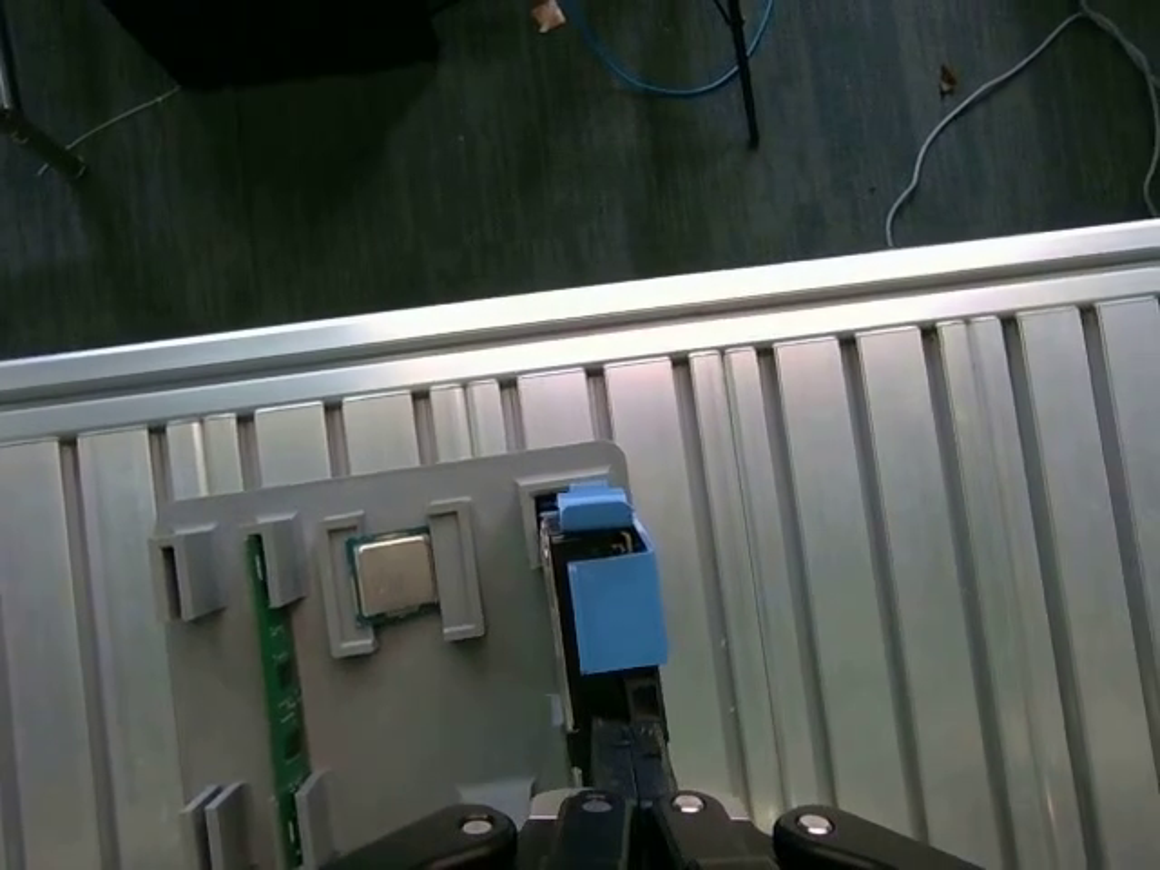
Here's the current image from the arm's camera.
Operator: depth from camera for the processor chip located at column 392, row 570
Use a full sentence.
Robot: The depth of the processor chip located at column 392, row 570 is 30.2 cm.
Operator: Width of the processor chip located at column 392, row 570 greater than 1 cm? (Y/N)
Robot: Y
